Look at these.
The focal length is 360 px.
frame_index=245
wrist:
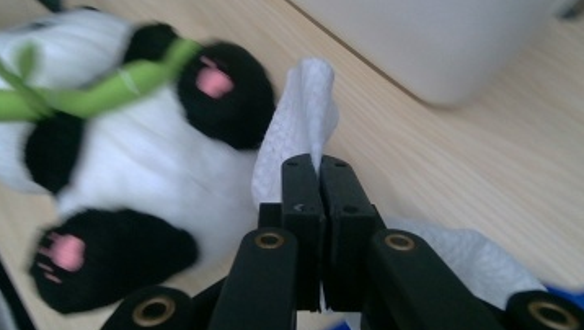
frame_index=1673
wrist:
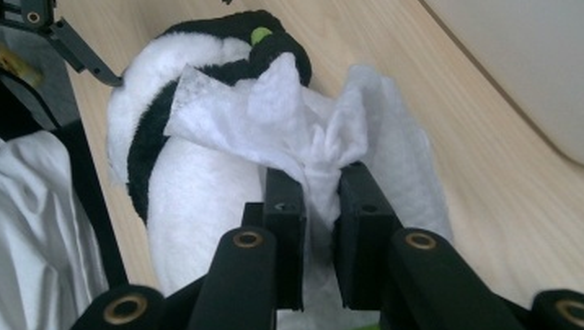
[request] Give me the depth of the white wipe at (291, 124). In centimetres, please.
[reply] 9.2
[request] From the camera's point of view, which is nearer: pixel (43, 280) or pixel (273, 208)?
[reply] pixel (273, 208)
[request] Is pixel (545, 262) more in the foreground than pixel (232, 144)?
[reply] No.
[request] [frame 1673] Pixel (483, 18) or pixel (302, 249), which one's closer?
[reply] pixel (302, 249)
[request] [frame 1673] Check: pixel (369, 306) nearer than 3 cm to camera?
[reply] No.
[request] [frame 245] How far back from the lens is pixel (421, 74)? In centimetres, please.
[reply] 26.7
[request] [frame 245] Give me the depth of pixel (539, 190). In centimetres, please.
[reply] 27.2
